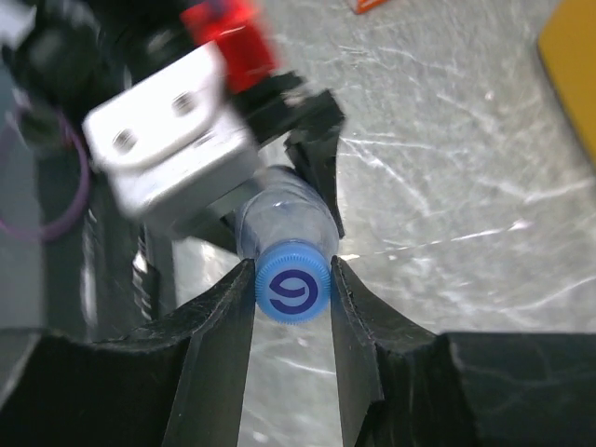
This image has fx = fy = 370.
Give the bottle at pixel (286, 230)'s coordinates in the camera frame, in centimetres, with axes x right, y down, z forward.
-0.8, 0.4, 15.7
